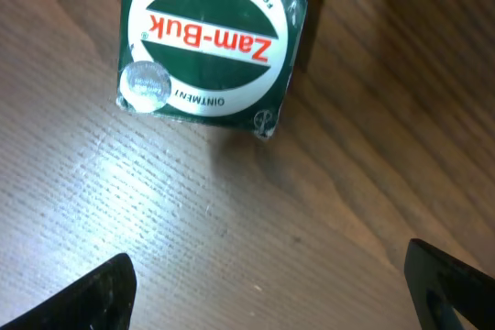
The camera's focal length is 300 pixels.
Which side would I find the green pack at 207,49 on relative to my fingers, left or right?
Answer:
Left
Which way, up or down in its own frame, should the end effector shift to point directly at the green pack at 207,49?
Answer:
Up
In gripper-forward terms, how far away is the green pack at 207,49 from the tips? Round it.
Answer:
4 centimetres
